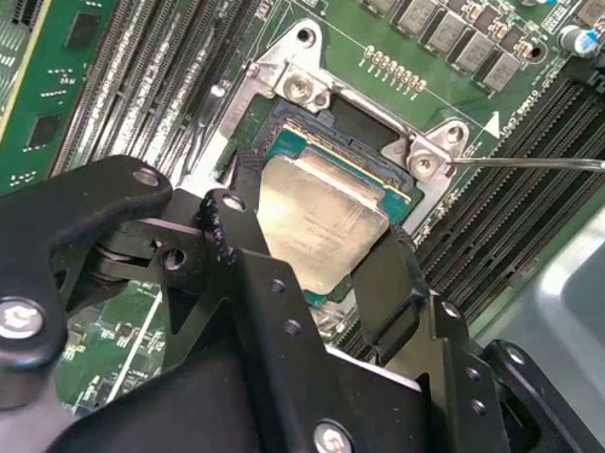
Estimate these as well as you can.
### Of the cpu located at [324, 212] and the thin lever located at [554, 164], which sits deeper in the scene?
the cpu

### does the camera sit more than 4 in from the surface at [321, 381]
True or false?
false

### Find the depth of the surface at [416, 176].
approximately 6.1 in

